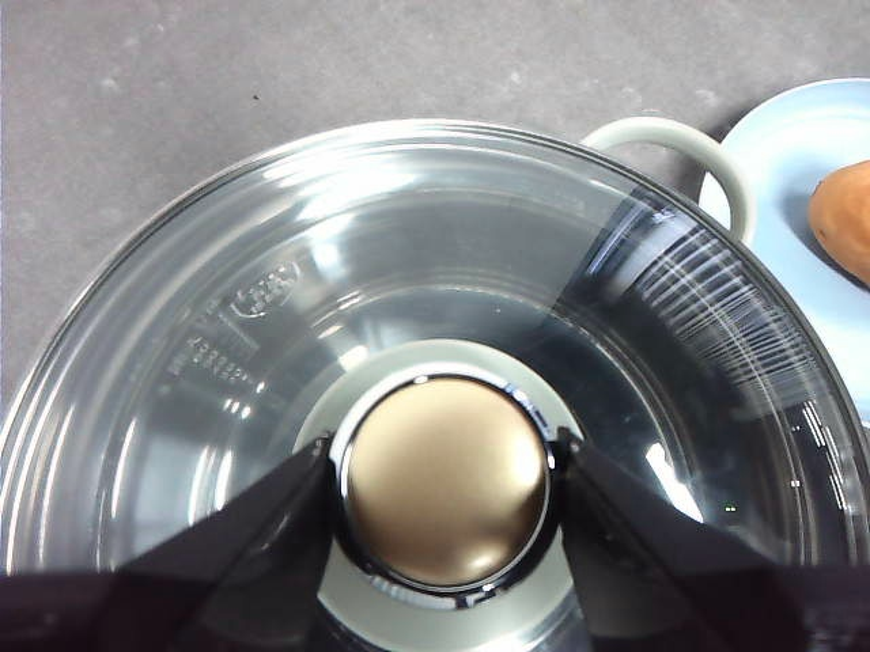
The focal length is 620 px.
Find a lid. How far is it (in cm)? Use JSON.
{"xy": [358, 254], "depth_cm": 20.2}
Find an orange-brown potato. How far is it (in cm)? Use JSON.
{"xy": [840, 197], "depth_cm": 31.5}
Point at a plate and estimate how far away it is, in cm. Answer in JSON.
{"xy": [808, 132], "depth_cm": 36.4}
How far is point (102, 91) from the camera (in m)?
0.38
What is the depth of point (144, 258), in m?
0.18
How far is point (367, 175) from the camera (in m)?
0.20
